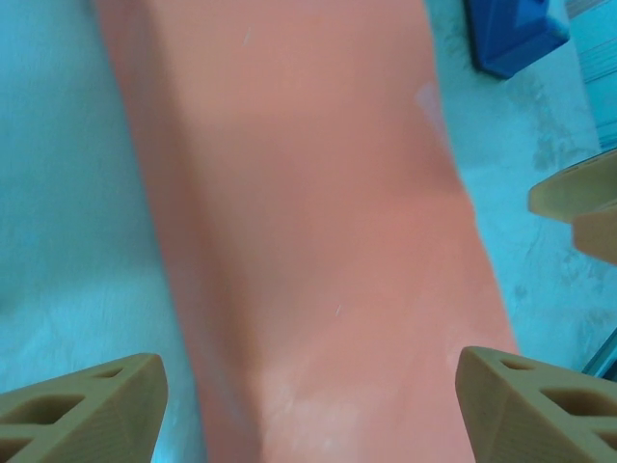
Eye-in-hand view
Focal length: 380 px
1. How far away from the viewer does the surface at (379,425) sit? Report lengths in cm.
15.9 cm
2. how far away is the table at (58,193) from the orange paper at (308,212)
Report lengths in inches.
4.4 in
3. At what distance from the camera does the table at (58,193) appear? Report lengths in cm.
16.4 cm
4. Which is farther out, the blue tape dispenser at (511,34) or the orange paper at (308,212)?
the blue tape dispenser
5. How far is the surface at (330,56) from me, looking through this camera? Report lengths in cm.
16.8 cm
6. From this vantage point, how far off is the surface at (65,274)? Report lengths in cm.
16.1 cm
